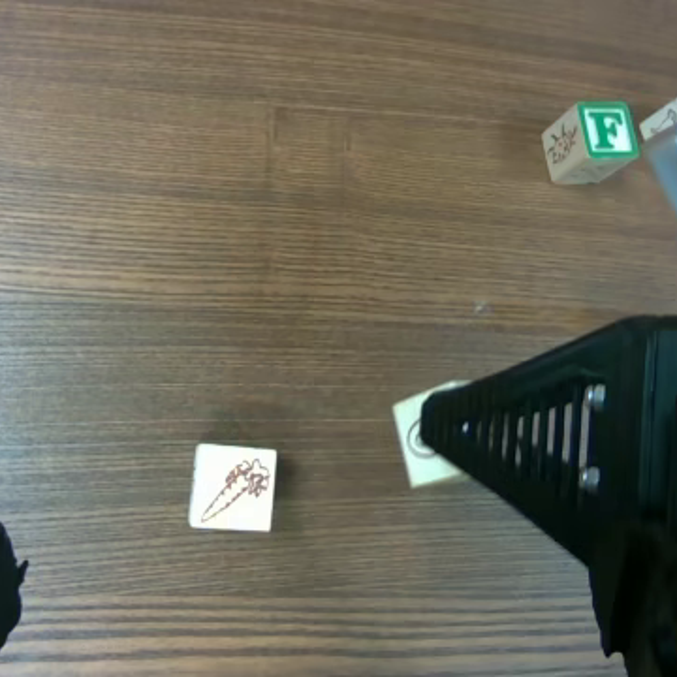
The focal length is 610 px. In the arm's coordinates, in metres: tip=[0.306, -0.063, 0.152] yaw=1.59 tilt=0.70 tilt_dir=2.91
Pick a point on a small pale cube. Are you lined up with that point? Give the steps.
Small pale cube: at (232, 469)
Where the gripper would land if it went straight down: (238, 507)
Gap right in the image ≈ -0.003 m
Gap up in the image ≈ 0.014 m
Image right, in the arm's axes = (cos(yaw), sin(yaw)) = (cos(1.59), sin(1.59)) = (-0.019, 1.000)
Image up, in the arm's axes = (-sin(yaw), cos(yaw)) = (-1.000, -0.019)
Move = gap right × image right + gap up × image up = -0.003 × (-0.019, 1.000) + 0.014 × (-1.000, -0.019) = (-0.014, -0.003) m
Goal = tip + move = (0.306, -0.063) + (-0.014, -0.003) = (0.292, -0.066) m
Length of the move = √((-0.014)² + (-0.003)²) = 0.014 m
Lined up (within 0.02 m)? 0.014 < 0.02, so yes
